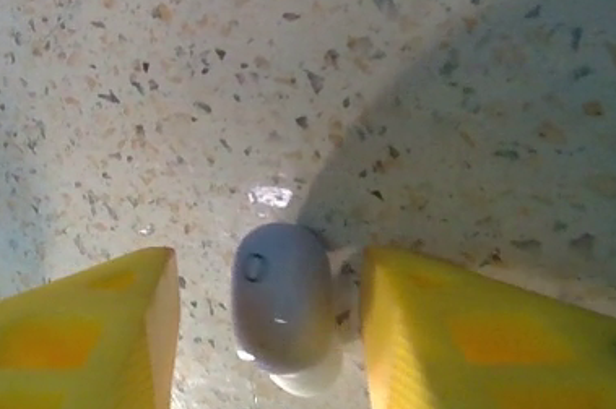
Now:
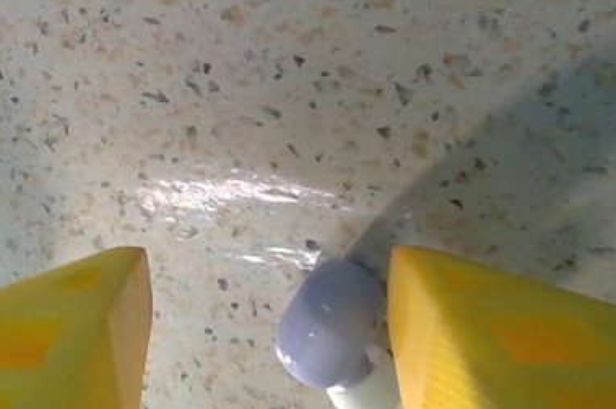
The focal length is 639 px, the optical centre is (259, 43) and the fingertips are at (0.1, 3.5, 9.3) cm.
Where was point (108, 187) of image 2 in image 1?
[80, 187]
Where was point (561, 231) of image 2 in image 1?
[482, 223]
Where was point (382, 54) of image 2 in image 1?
[292, 41]
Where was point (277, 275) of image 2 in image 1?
[226, 272]
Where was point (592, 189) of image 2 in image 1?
[506, 175]
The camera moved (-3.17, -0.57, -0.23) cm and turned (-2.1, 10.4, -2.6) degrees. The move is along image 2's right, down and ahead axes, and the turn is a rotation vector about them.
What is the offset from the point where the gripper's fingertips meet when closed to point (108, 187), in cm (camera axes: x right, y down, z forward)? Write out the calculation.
Match in image 1: (80, 187)
Lens distortion: small
With the camera's turn undone = (80, 187) rotated by (2.1, -10.4, 2.6) degrees = (-58, 160)
Disparity in x = -58 − 108 = -166 px
Pixels from centre = -58 − 259 = -317 px
Depth = (focal length × move right − pixels from centre × move ahead) / disparity = (639 × (-3.17) − (-317) × (-0.23)) / (-166) = (-2025.63 − 72.91) / (-166) = -2098.54 / (-166) = 12.6 cm
Right of the camera = (x − centre x) × depth / focal length = (108 − 259) × 12.6 / 639 = -3.0 cm
Down from the camera = (y − centre y) × depth / focal length = (187 − 43) × 12.6 / 639 = 2.8 cm
Offset = (right, down, depth) − fingertips = (-3.0, 2.8, 12.6) − (0.1, 3.5, 9.3) = (-3.1, -0.7, 3.3) cm
Between the fingers? no
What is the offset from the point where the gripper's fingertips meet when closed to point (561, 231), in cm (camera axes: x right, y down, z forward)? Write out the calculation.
Match in image 1: (482, 223)
Lens distortion: small
With the camera's turn undone = (482, 223) rotated by (2.1, -10.4, 2.6) degrees = (350, 198)
Disparity in x = 350 − 561 = -211 px
Pixels from centre = 350 − 259 = 91 px
Depth = (focal length × move right − pixels from centre × move ahead) / disparity = (639 × (-3.17) − 91 × (-0.23)) / (-211) = (-2025.63 − (-20.93)) / (-211) = -2004.7 / (-211) = 9.5 cm
Right of the camera = (x − centre x) × depth / focal length = (561 − 259) × 9.5 / 639 = 4.5 cm
Down from the camera = (y − centre y) × depth / focal length = (231 − 43) × 9.5 / 639 = 2.8 cm
Offset = (right, down, depth) − fingertips = (4.5, 2.8, 9.5) − (0.1, 3.5, 9.3) = (4.4, -0.7, 0.2) cm
Between the fingers? maybe
